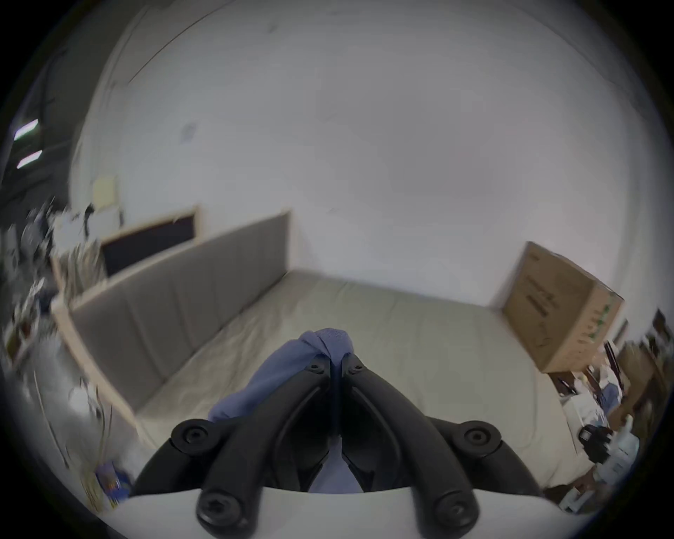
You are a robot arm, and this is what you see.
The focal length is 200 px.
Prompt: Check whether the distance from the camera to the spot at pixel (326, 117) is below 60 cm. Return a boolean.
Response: False

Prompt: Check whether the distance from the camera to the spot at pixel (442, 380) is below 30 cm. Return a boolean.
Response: False

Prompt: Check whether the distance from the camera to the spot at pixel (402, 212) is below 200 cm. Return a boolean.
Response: True

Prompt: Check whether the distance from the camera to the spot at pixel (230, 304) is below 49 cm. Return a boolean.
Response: False

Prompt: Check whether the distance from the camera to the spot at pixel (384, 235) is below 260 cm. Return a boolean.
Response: True

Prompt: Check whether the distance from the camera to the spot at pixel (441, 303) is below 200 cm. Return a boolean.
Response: True

